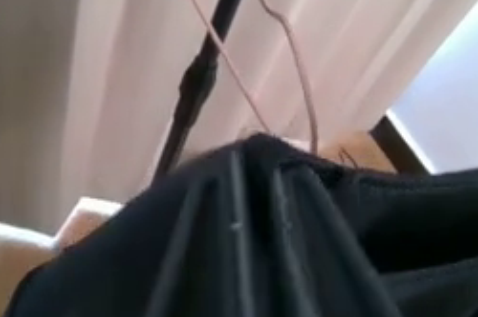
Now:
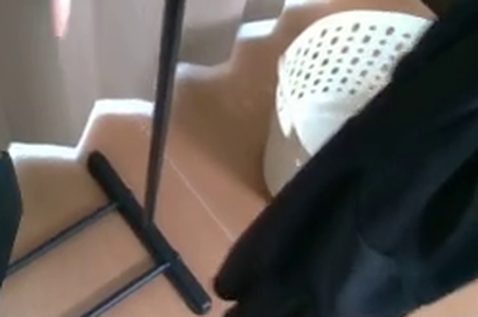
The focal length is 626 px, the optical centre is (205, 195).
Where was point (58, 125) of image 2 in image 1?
[43, 211]
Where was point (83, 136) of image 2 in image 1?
[62, 227]
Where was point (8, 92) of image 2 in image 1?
[6, 177]
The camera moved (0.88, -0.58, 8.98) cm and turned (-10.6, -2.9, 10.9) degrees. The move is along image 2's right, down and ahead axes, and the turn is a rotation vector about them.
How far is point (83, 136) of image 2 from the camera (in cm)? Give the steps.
Match in image 1: (62, 227)
Lens distortion: small
Corrected for the turn = (62, 227) rotated by (10.6, 2.9, -10.9) degrees = (92, 135)
Parallax in x = 92 - 83 = 9 px, too small to triangulate
Depth: about 135.9 cm
